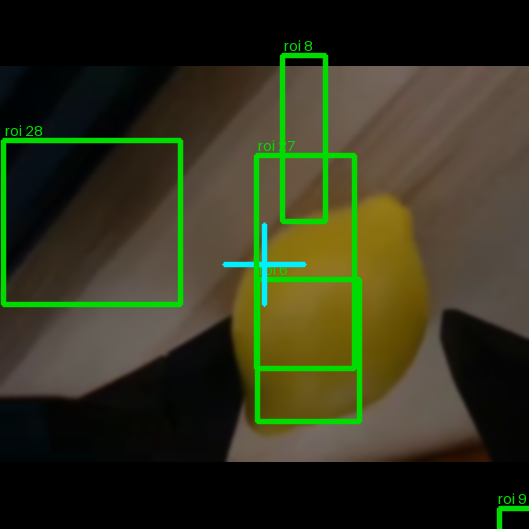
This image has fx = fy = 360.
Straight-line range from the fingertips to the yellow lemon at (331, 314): 3.4 centimeters.
